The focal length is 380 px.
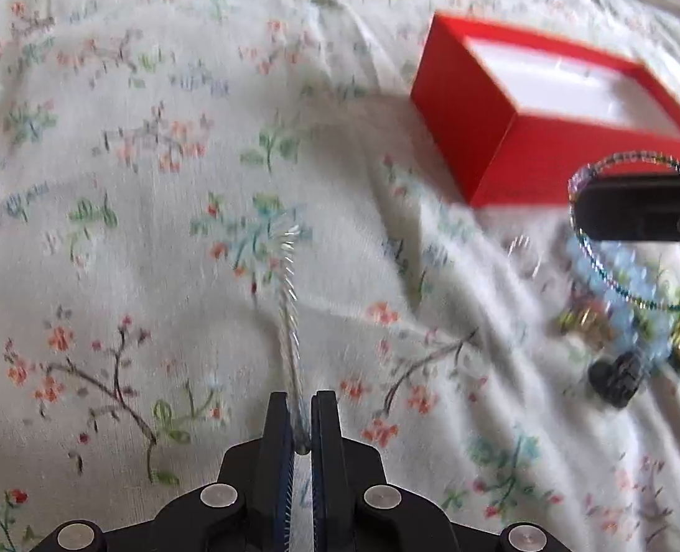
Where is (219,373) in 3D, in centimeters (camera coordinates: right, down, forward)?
(-3.9, 3.2, 14.4)

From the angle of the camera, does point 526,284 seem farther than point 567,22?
No

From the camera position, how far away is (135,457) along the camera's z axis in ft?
0.40

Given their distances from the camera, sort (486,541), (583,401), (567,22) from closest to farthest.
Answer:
1. (486,541)
2. (583,401)
3. (567,22)

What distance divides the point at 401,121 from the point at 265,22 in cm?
11.7

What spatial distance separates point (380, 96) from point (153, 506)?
0.747ft

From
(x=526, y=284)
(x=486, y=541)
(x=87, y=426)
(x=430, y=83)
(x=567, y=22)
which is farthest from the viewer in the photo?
(x=567, y=22)

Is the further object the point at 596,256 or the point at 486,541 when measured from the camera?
the point at 596,256

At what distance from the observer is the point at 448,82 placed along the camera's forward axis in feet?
0.70

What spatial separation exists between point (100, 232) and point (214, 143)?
0.07 metres

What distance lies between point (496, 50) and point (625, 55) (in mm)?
269

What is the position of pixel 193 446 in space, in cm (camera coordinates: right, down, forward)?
(-4.5, 5.3, 12.9)

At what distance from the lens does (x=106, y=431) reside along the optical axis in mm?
126

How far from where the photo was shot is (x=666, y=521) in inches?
5.25

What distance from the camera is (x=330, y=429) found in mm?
99

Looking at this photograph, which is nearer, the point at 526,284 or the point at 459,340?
the point at 459,340

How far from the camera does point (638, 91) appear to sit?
254 mm

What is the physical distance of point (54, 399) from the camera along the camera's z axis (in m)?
0.13

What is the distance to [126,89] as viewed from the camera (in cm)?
21.1

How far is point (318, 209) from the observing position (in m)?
0.18

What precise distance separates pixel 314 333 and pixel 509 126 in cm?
11.5

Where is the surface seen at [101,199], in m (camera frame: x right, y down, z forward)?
(-0.101, -0.033, 0.173)

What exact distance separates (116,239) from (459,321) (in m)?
0.14
